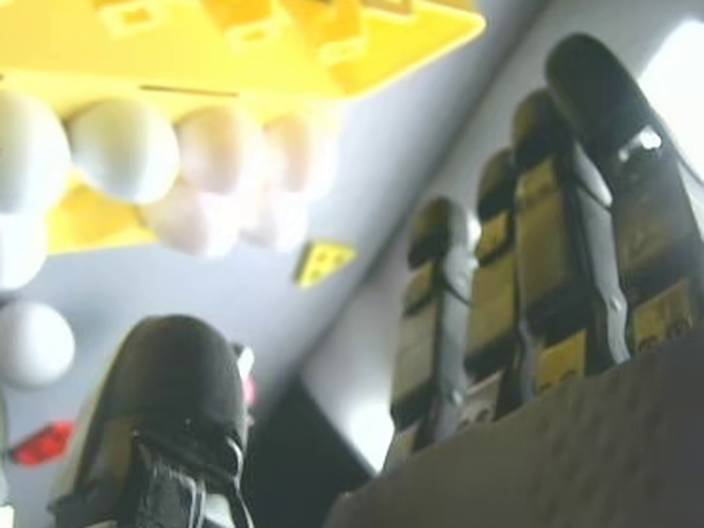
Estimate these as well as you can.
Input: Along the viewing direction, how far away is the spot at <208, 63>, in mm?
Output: 251
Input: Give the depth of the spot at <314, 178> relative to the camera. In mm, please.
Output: 299
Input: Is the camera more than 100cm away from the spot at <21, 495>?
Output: nope
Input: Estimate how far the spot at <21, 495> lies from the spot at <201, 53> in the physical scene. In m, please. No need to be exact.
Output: 0.43
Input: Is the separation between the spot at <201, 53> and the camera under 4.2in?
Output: nope
